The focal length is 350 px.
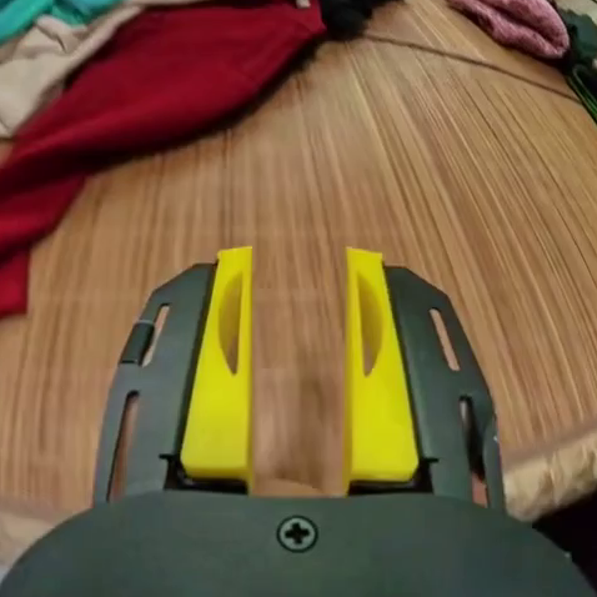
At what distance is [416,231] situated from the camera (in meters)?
0.356

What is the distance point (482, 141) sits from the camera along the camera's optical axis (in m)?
0.458

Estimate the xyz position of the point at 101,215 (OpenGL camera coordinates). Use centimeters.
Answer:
(-19.3, 7.7, -30.5)

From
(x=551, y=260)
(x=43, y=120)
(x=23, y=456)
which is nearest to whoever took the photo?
(x=23, y=456)

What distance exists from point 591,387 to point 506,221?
0.737ft

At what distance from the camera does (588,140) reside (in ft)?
1.852

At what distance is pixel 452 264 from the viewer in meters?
0.345

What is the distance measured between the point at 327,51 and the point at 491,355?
52.3 cm

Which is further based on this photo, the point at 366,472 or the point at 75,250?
the point at 75,250

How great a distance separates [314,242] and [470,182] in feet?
0.792

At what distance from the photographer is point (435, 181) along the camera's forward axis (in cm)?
39.5

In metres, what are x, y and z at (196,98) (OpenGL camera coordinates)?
(-0.112, 0.216, -0.333)

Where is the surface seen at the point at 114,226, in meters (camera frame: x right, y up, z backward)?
(-0.175, 0.065, -0.302)

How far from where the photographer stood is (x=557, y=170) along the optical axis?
473mm

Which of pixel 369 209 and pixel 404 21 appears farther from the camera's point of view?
pixel 404 21

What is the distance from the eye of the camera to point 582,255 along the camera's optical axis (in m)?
0.393

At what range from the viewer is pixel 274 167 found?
1.188ft

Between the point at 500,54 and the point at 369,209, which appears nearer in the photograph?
the point at 369,209

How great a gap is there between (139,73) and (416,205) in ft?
1.127

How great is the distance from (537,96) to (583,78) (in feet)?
0.887

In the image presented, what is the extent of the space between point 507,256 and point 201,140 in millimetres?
377

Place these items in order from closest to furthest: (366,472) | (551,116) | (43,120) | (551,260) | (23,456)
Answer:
(366,472) → (23,456) → (43,120) → (551,260) → (551,116)

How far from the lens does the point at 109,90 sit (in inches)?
11.49
